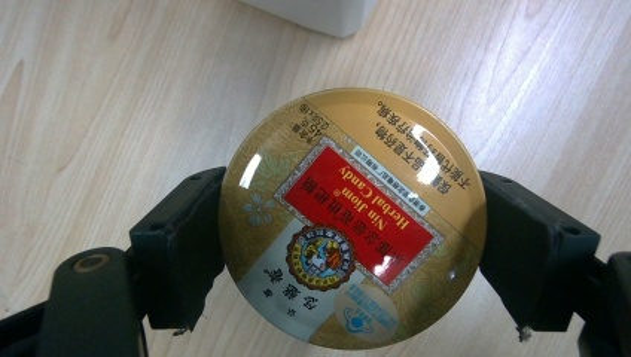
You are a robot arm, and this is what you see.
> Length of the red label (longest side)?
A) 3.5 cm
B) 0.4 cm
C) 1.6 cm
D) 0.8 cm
A
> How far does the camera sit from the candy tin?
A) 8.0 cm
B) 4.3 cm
A
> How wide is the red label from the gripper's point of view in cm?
1.4 cm
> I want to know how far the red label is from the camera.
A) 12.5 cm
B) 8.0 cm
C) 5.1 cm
B
